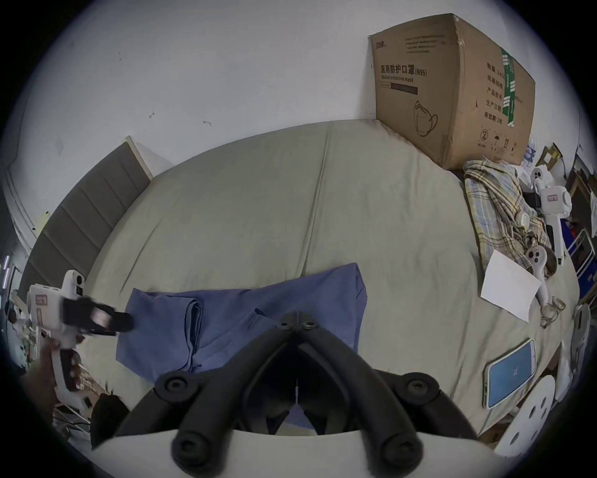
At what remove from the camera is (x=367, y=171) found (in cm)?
40.9

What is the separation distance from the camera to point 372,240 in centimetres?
27.5

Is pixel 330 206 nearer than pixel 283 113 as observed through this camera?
Yes

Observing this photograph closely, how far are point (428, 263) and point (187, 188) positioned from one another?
73.8cm

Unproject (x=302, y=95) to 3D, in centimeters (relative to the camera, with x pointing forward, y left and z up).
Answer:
(69.2, -1.8, 72.1)

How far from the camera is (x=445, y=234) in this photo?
0.822ft

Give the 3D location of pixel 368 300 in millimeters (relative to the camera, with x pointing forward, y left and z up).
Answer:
(215, -93, -82)

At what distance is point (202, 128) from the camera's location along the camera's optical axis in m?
0.779

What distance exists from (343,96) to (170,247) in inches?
38.86

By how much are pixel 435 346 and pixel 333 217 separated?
0.270 meters

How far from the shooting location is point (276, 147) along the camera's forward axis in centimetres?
62.2

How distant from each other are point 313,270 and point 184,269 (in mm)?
259

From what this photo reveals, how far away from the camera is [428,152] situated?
441mm

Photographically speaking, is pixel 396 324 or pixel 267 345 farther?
pixel 396 324

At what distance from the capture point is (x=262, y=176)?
476 millimetres

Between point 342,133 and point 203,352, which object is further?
point 342,133

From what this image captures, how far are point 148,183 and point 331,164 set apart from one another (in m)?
1.213

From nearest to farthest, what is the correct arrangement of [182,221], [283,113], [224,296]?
[224,296] < [182,221] < [283,113]

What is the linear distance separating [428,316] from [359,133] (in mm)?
694

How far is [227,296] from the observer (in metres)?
0.242

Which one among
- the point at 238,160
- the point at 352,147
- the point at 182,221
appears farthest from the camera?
the point at 238,160

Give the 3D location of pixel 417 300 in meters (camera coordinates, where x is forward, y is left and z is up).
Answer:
(0.198, -0.164, -0.084)

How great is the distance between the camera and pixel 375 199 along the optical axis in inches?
13.24
